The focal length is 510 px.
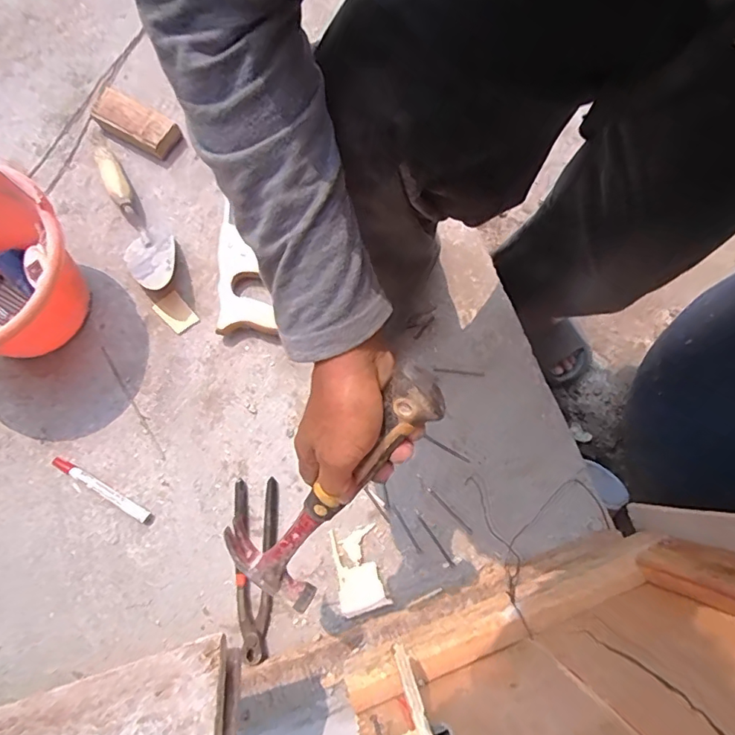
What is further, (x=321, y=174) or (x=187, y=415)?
(x=187, y=415)

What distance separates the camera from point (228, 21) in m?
0.235

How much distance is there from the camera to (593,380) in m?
1.105

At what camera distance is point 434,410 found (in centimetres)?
32.4

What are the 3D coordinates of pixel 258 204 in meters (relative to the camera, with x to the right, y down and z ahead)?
(-0.062, -0.092, 0.287)

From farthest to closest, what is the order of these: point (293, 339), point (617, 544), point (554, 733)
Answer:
point (617, 544) > point (554, 733) > point (293, 339)

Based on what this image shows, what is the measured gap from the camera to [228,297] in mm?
736

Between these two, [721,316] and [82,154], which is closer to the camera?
[721,316]

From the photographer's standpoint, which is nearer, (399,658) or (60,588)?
(399,658)

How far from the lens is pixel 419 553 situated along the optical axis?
684mm

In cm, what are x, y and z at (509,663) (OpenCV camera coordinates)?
(14.6, 30.5, 52.3)

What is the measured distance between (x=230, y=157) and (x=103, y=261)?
606 mm

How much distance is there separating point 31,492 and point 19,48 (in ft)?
2.461

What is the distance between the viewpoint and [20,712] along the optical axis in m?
0.411

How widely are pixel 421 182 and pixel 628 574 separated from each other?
0.526 m

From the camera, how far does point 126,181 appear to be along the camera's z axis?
0.765 metres

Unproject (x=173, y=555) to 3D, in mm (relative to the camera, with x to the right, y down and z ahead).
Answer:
(-261, 253, 686)

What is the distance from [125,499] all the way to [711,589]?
27.11 inches

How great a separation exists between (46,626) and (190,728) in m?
0.437

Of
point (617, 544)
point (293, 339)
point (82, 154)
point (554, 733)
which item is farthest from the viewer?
point (82, 154)

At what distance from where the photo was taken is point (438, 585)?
67.7 cm

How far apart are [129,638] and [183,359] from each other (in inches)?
14.69

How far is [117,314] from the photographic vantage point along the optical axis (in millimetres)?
752
